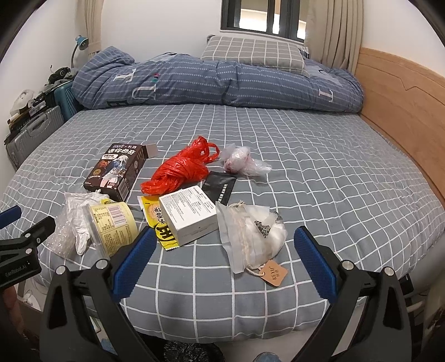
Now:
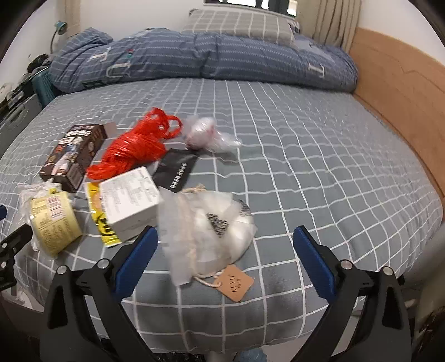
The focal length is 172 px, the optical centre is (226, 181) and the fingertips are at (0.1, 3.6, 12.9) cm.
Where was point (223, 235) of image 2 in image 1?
[267, 236]
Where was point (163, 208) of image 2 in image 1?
[221, 217]
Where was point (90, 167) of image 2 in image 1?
[144, 183]
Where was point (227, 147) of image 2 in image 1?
[261, 171]
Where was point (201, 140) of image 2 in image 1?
[239, 165]
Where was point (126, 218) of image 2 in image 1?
[191, 225]
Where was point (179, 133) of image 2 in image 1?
[217, 158]
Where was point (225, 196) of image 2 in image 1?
[264, 208]
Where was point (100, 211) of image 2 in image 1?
[156, 220]
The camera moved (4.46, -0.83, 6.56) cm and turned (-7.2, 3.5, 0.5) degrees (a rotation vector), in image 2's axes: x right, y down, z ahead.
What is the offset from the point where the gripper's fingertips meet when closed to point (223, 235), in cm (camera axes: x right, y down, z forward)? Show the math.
Match in image 1: (267, 236)
Lens distortion: too large to triangulate
Depth by eye ≈ 16.6 cm
Right of the camera ≈ -0.3 cm
Down from the camera ≈ 5.4 cm
Offset = (right, down, depth) - fingertips = (-0.3, 5.4, 16.6) - (0.1, 3.6, 12.9) = (-0.4, 1.8, 3.7) cm
Would the fingertips close on that exact spot? no
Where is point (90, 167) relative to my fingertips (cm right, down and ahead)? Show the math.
Match in image 1: (144, 183)
Lens distortion: too large to triangulate
Depth by eye ≈ 19.5 cm
Right of the camera ≈ -20.3 cm
Down from the camera ≈ -2.0 cm
Offset = (right, down, depth) - fingertips = (-20.3, -2.0, 19.5) - (0.1, 3.6, 12.9) = (-20.4, -5.6, 6.6) cm
Would the fingertips close on that exact spot? no
